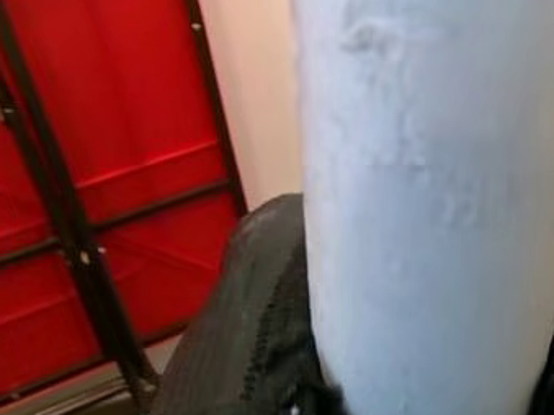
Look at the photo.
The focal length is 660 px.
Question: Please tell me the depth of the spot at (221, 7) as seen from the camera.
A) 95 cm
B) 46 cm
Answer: A) 95 cm

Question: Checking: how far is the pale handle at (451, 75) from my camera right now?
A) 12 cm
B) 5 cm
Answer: B) 5 cm

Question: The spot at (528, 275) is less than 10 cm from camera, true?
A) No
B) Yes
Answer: B) Yes

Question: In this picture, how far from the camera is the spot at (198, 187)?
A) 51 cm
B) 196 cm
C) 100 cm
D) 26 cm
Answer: C) 100 cm

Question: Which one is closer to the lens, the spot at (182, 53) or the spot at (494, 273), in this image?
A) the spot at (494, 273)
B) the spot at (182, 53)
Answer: A) the spot at (494, 273)

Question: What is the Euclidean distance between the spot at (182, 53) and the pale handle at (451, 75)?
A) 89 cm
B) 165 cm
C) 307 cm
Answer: A) 89 cm

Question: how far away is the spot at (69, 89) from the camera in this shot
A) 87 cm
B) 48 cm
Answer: A) 87 cm

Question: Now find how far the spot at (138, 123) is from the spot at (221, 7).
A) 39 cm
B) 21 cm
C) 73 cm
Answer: B) 21 cm

